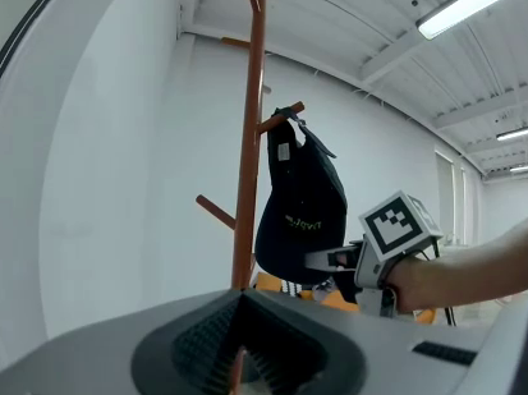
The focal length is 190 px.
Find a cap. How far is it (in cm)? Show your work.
Pixel: (298, 210)
Opposite edges: (270, 194), (346, 196)
Apparent size = √((346 - 270)² + (196 - 194)²) = 76 px
True size ≈ 12.2 cm
Distance = focal length · true size / apparent size = 190 · 12.2 / 76 = 30.5 cm
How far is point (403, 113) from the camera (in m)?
2.005
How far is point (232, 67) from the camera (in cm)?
145.7
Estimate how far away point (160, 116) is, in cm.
128.2
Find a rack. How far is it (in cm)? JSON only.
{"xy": [247, 152], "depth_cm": 30.3}
